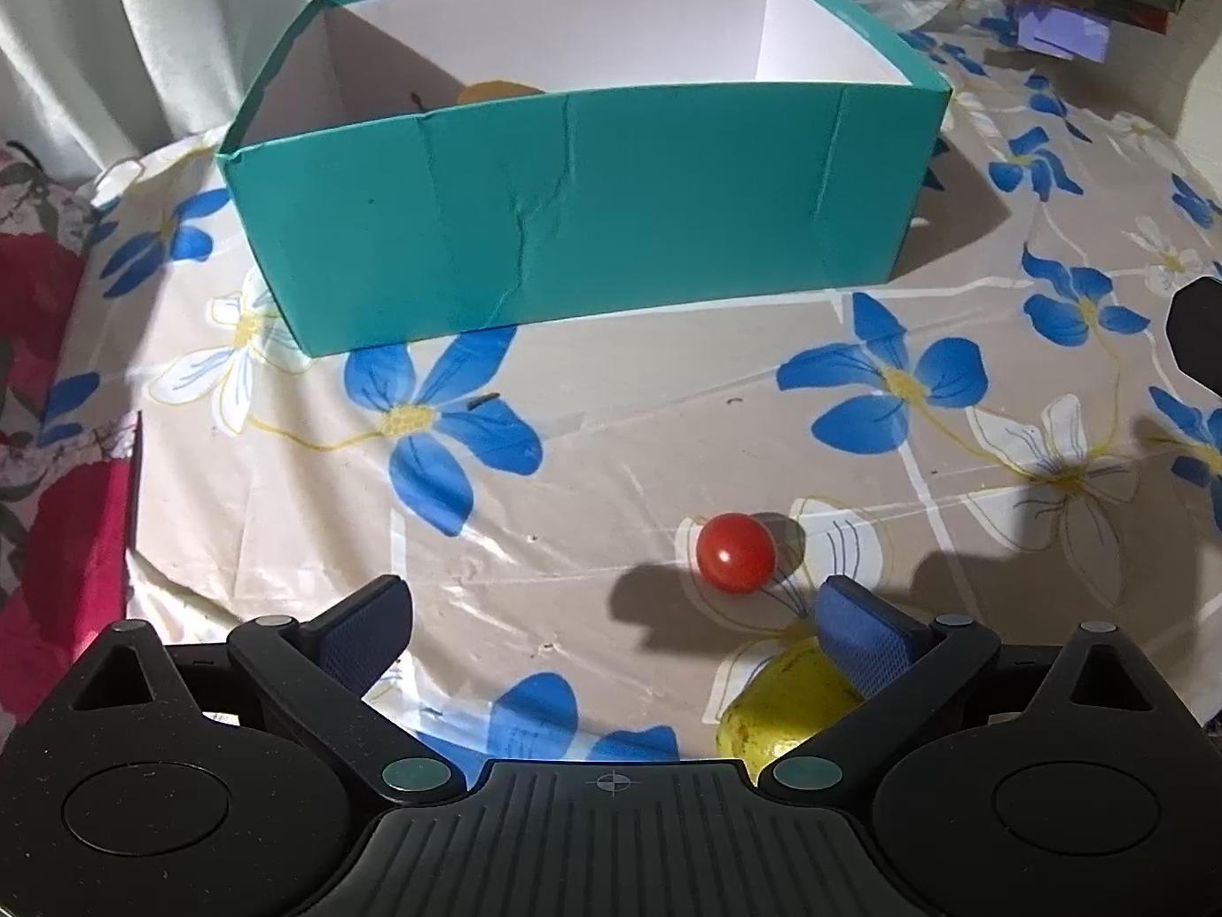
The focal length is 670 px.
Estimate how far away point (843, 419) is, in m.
0.258
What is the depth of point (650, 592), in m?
0.217
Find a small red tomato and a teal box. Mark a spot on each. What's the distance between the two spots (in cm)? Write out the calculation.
Small red tomato: at (734, 546), depth ≈ 20.5 cm
Teal box: at (700, 126), depth ≈ 21.9 cm
Offset in the image plane ≈ 14.5 cm
Depth offset = 21.9 - 20.5 = 1.4 cm
Straight-line distance = sqrt(offset in the image plane^2 + depth offset^2) = sqrt(14.5^2 + 1.4^2) = 14.6 cm
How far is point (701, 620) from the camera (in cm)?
21.1
